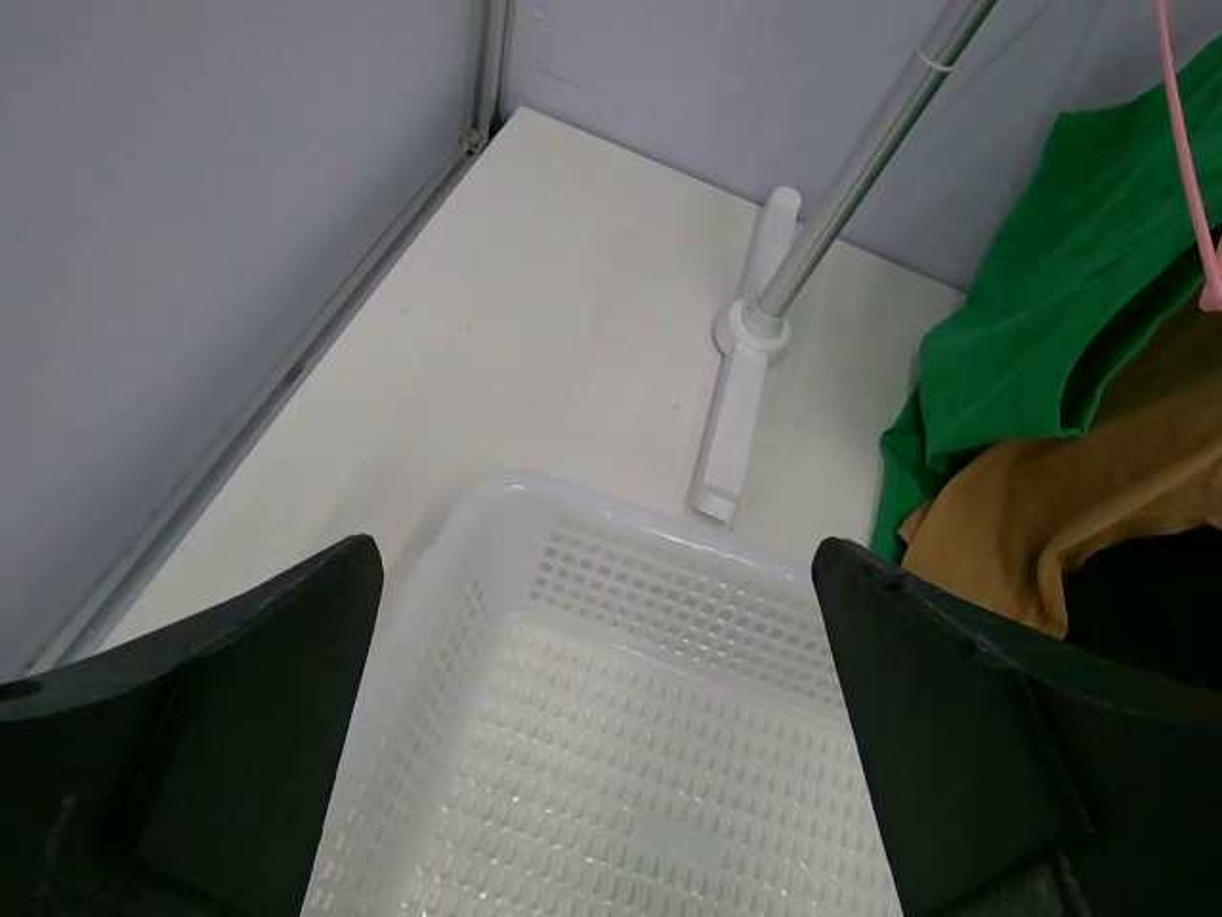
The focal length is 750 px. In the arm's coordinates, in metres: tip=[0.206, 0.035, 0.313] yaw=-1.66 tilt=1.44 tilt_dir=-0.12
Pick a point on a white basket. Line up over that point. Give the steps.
White basket: pixel (600, 725)
Spot straight below the gripper: (487, 800)
Gap right in the picture ≈ 0.061 m
Gap up in the picture ≈ 0.044 m
Picture right, in the arm's axes = (cos(yaw), sin(yaw)) = (cos(-1.66), sin(-1.66)) = (-0.089, -0.996)
Picture up, in the arm's axes = (-sin(yaw), cos(yaw)) = (0.996, -0.089)
Move = gap right × picture right + gap up × picture up = 0.061 × (-0.089, -0.996) + 0.044 × (0.996, -0.089) = (0.038, -0.065) m
Goal = tip + move = (0.206, 0.035) + (0.038, -0.065) = (0.244, -0.030) m
Distance to move = √(0.038² + (-0.065)²) = 0.075 m
Lined up already (within 0.02 m)? 0.075 ≥ 0.02, so no
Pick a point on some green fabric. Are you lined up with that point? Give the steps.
Green fabric: pixel (1127, 249)
Spot straight below the gripper: (487, 800)
Gap right in the picture ≈ 0.287 m
Gap up in the picture ≈ 0.239 m
Picture right, in the arm's axes = (cos(yaw), sin(yaw)) = (cos(-1.66), sin(-1.66)) = (-0.089, -0.996)
Picture up, in the arm's axes = (-sin(yaw), cos(yaw)) = (0.996, -0.089)
Move = gap right × picture right + gap up × picture up = 0.287 × (-0.089, -0.996) + 0.239 × (0.996, -0.089) = (0.213, -0.307) m
Goal = tip + move = (0.206, 0.035) + (0.213, -0.307) = (0.419, -0.272) m
Distance to move = √(0.213² + (-0.307)²) = 0.374 m
Lined up (within 0.02 m)? 0.374 ≥ 0.02, so no
